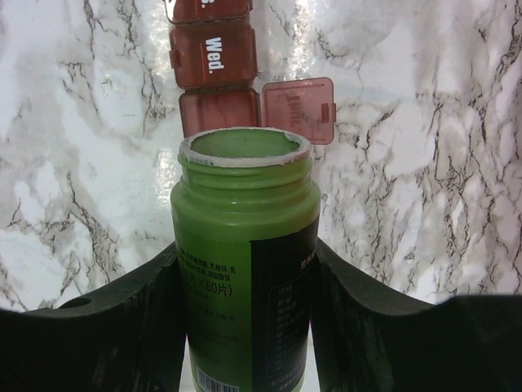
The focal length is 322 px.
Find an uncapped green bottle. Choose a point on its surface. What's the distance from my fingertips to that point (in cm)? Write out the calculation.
Where the fingertips would meet: pixel (250, 240), depth ≈ 14.9 cm
Uncapped green bottle: pixel (244, 244), depth ≈ 8.7 cm
Ahead = object depth − fingertip depth = 8.7 − 14.9 = -6.2 cm
Right of the fingertips ≈ 0.1 cm
Down from the fingertips ≈ -0.7 cm
Straight-line distance = √(ahead² + right² + down²) = √((-6.2)² + 0.1² + (-0.7)²) = 6.2 cm
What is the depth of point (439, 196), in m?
0.194
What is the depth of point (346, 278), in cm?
9.0
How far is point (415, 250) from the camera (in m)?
0.205
